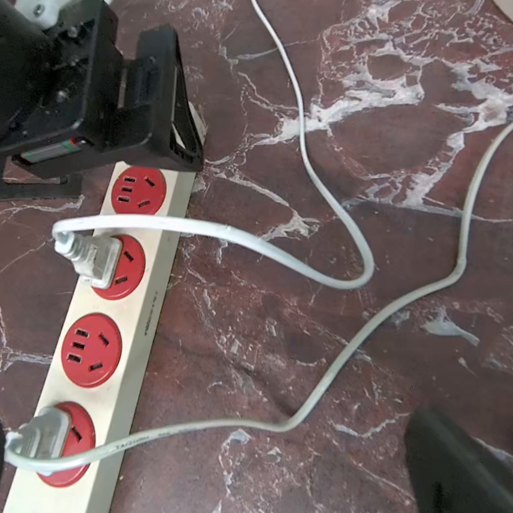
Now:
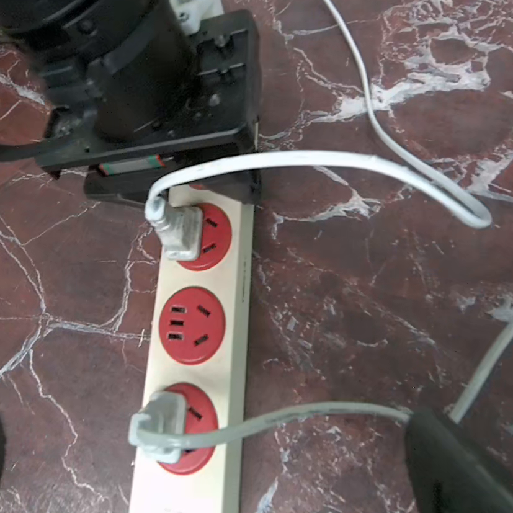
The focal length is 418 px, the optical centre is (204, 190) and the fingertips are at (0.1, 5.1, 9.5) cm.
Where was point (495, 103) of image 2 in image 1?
[429, 116]
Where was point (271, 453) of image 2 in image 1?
[215, 477]
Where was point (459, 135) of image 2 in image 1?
[395, 150]
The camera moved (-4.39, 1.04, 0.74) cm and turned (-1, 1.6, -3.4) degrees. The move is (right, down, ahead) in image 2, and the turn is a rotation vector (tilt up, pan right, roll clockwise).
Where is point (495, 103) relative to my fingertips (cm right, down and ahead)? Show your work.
Same point in image 1: (429, 116)
Lens distortion: small
Corrected for the turn = (429, 116) rotated by (1, -1.6, 3.4) degrees = (419, 123)
Disparity in x = 419 − 495 = -76 px
Pixels from centre = 419 − 204 = 215 px
Depth = (focal length × move right − pixels from centre × move ahead) / disparity = (418 × (-4.39) − 215 × 0.74) / (-76) = (-1835.02 − 159.1) / (-76) = -1994.12 / (-76) = 26.2 cm
Right of the camera ≈ 18.3 cm
Down from the camera ≈ -5.1 cm
From the fingertips = (right, down, depth) − fingertips = (18.3, -5.1, 26.2) − (0.1, 5.1, 9.5) = (18.2, -10.2, 16.7) cm
Between the fingers? no
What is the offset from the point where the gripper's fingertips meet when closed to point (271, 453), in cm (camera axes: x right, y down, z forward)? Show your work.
Same point in image 1: (215, 477)
Lens distortion: small
Corrected for the turn = (215, 477) rotated by (1, -1.6, 3.4) degrees = (187, 466)
Disparity in x = 187 − 271 = -84 px
Pixels from centre = 187 − 204 = -17 px
Depth = (focal length × move right − pixels from centre × move ahead) / disparity = (418 × (-4.39) − (-17) × 0.74) / (-84) = (-1835.02 − (-12.58)) / (-84) = -1822.44 / (-84) = 21.7 cm
Right of the camera ≈ 3.5 cm
Down from the camera ≈ 12.7 cm
From the fingertips = (right, down, depth) − fingertips = (3.5, 12.7, 21.7) − (0.1, 5.1, 9.5) = (3.4, 7.6, 12.2) cm
Between the fingers? no
